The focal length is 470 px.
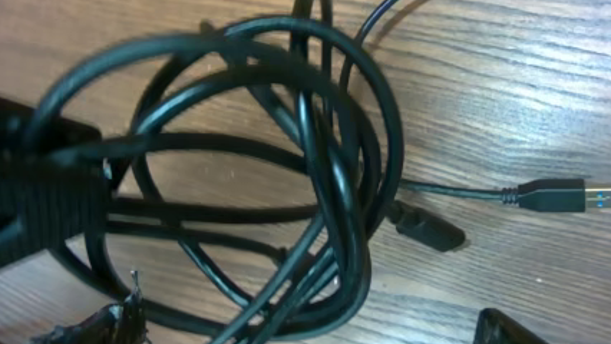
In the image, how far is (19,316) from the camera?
423 mm

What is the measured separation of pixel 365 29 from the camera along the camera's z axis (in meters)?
0.273

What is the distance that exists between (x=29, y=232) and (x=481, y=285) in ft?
0.753

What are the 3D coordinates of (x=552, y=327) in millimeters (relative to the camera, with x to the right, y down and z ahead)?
(128, 81, 240)

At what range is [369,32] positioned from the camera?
275 millimetres

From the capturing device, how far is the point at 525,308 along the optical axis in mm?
245

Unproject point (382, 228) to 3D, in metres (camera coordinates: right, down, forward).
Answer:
(0.046, 0.034, 0.277)

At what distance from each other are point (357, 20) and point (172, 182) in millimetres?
175

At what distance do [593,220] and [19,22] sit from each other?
465 mm

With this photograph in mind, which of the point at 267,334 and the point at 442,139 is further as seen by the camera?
the point at 442,139

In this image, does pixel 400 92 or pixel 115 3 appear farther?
pixel 115 3

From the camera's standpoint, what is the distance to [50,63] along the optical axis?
15.56 inches

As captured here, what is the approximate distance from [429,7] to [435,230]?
4.93 inches

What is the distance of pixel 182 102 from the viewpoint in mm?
90

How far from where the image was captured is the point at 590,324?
23.3 centimetres

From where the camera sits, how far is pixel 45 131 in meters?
0.088

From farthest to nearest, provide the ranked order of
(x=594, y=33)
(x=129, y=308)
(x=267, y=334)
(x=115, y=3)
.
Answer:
(x=115, y=3)
(x=594, y=33)
(x=267, y=334)
(x=129, y=308)

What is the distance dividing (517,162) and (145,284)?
0.900 ft

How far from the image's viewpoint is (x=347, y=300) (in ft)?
0.418

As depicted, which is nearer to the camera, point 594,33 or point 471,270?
point 594,33

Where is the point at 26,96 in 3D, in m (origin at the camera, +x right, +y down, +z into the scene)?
(-0.246, -0.067, 0.410)

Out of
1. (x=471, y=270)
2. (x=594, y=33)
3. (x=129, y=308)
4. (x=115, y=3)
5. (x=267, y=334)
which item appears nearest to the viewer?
(x=129, y=308)

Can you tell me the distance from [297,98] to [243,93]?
0.722 ft
